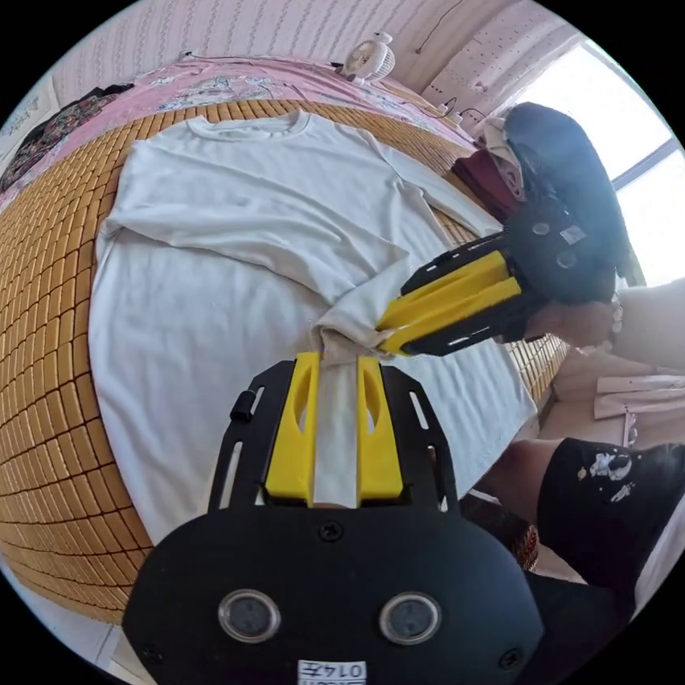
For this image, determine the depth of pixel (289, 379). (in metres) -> 0.099 m
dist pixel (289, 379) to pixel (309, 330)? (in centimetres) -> 12.3 cm
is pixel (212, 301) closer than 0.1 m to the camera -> no
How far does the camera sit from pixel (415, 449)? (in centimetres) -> 7.0 cm
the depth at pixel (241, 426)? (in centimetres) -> 7.5 cm
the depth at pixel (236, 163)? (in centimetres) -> 25.9 cm
